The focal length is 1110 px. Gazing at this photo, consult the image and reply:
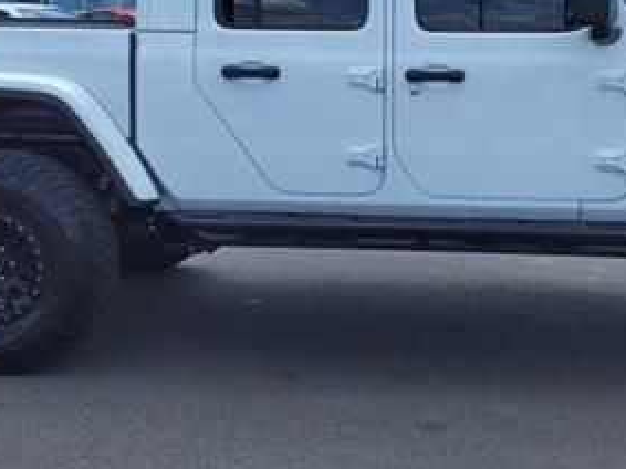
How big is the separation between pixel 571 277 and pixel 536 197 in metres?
2.17

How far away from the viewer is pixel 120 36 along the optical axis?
195 inches

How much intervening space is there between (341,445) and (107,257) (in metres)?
1.45

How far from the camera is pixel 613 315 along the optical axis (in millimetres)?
5917

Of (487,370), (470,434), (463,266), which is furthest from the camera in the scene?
(463,266)

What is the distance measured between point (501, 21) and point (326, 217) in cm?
116

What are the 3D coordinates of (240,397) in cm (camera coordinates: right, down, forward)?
(-30, 68, 477)

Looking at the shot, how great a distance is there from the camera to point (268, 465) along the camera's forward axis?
4.04m

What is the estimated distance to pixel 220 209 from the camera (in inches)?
199

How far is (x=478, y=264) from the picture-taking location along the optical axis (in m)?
7.21

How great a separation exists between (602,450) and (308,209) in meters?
1.67

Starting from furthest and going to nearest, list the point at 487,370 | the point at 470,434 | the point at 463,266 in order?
the point at 463,266 → the point at 487,370 → the point at 470,434

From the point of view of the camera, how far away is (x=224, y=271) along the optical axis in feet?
23.5

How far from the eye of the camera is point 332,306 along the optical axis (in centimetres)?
623

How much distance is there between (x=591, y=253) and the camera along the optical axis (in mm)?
4794

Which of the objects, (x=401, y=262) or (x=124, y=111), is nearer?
(x=124, y=111)

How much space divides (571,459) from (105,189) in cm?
262

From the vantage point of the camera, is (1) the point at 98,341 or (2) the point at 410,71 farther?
(1) the point at 98,341

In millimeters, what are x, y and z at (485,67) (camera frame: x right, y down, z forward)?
(735, -711, 4646)

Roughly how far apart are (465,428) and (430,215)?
97cm

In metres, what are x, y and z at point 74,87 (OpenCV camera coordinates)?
(-1.05, -0.65, 4.94)

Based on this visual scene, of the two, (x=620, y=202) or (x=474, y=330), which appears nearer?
(x=620, y=202)

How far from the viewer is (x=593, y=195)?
15.3 ft
